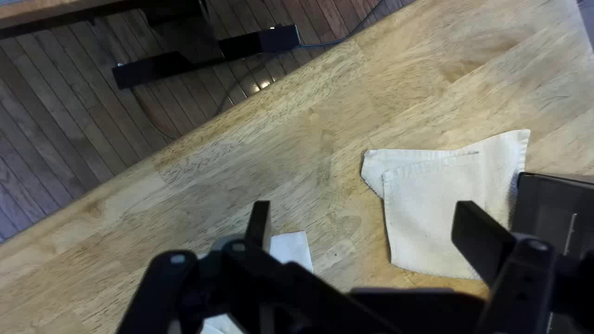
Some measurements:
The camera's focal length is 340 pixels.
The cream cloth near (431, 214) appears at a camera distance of 17.1 inches.
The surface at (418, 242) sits 17.3 inches from the camera.
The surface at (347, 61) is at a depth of 15.7 inches.
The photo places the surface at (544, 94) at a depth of 17.1 inches.
